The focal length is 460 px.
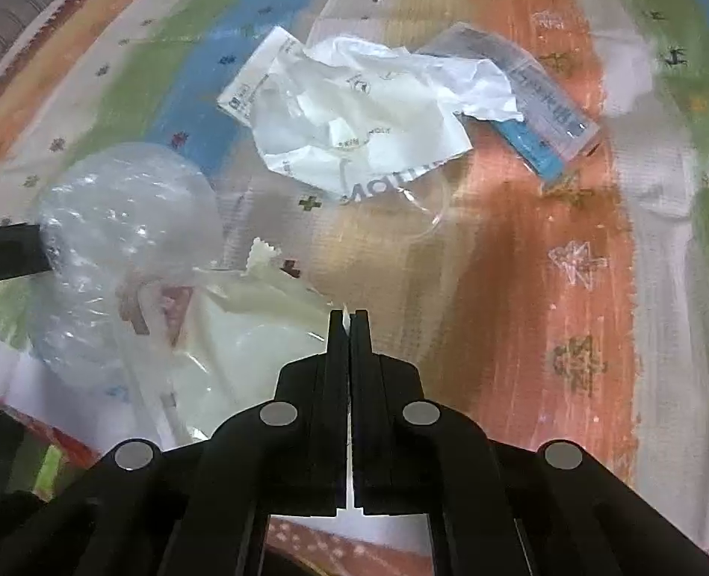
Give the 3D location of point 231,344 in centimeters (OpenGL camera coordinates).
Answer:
(-3.9, -1.9, -14.2)

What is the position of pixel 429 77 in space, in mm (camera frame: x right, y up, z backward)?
(39, 107, -217)

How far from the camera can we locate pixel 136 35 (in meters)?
0.503

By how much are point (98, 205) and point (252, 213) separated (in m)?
0.177

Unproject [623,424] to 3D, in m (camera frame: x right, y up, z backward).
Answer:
(0.155, -0.086, -0.228)

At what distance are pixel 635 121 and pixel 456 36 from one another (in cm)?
18.3

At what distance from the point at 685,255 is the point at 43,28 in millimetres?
1021

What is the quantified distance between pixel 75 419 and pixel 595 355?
351 mm

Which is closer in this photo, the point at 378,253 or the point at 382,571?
the point at 382,571

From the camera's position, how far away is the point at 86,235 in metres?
0.154

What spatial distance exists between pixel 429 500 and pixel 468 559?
0.065 ft

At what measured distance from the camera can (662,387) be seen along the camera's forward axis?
230 millimetres

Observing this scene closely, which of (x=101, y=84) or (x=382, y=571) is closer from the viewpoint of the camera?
(x=382, y=571)

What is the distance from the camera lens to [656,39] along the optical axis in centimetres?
35.7

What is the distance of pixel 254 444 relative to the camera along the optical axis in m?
0.075

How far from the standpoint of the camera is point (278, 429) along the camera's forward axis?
8.0cm

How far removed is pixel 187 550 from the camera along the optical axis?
53 millimetres

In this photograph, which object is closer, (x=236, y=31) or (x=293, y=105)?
(x=293, y=105)

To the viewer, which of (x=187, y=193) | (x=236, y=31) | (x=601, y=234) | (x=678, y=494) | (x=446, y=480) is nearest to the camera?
(x=446, y=480)

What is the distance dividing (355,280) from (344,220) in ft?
0.159

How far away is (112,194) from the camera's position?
0.162m

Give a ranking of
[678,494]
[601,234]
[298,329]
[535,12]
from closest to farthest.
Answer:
[298,329] < [678,494] < [601,234] < [535,12]

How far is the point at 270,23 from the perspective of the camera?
1.482 ft
